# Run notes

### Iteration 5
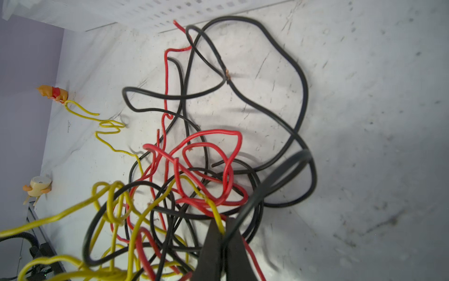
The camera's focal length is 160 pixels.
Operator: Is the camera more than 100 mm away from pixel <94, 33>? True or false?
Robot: true
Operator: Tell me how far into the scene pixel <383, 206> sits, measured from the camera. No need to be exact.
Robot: It's about 83 mm away.
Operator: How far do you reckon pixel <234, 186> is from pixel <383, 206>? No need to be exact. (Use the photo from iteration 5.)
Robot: Just about 86 mm.

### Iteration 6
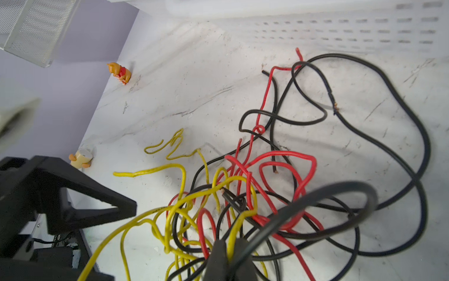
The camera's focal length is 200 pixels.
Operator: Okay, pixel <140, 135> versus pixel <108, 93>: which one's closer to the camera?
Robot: pixel <140, 135>
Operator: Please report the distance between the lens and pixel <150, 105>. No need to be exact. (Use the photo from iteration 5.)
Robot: Around 197 mm.
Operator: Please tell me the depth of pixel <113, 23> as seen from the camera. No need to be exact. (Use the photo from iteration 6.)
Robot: Maybe 564 mm.

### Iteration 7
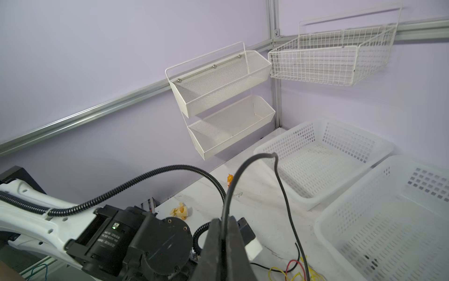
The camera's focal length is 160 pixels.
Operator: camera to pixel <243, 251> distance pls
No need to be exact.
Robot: About 67 mm from the camera.
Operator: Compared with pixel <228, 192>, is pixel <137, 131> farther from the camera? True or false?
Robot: true
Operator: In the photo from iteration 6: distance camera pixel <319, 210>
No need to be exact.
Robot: Estimated at 161 mm.
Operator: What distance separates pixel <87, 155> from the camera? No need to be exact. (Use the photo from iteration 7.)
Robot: Estimated at 505 mm.

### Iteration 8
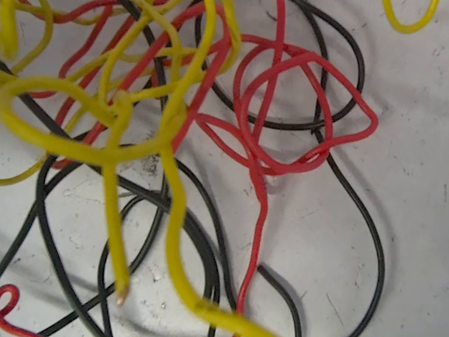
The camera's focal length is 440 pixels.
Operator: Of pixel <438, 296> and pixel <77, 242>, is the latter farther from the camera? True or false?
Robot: true
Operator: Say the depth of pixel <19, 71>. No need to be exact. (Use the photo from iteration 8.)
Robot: Its depth is about 229 mm.
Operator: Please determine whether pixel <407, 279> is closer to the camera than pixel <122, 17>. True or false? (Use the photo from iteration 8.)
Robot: true
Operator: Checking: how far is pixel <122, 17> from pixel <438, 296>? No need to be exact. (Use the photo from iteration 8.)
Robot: 176 mm
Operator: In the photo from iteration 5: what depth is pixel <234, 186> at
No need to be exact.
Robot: Around 124 mm.
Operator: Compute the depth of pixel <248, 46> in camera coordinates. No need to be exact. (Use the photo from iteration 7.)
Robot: Roughly 635 mm from the viewpoint.
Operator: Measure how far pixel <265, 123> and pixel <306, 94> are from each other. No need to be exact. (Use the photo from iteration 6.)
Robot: 49 mm
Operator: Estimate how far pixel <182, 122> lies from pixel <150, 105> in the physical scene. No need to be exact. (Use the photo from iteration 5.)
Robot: They're about 60 mm apart.
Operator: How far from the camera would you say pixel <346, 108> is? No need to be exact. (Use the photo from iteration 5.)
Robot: That's 95 mm.
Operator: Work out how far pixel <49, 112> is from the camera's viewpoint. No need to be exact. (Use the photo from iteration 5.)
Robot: Somewhere near 479 mm.
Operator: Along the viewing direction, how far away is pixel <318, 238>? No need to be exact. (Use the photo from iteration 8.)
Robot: I'd estimate 176 mm.
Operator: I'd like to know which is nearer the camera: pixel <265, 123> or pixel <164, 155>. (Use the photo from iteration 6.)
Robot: The nearer one is pixel <265, 123>.
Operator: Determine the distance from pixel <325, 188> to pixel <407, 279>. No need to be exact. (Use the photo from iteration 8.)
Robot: 45 mm
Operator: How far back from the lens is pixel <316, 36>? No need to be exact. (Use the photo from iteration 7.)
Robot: 529 mm or so.
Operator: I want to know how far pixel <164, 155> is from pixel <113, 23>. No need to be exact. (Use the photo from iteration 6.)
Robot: Looks like 479 mm.
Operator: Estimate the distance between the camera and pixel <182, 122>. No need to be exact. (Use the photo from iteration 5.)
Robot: I'd say 166 mm.
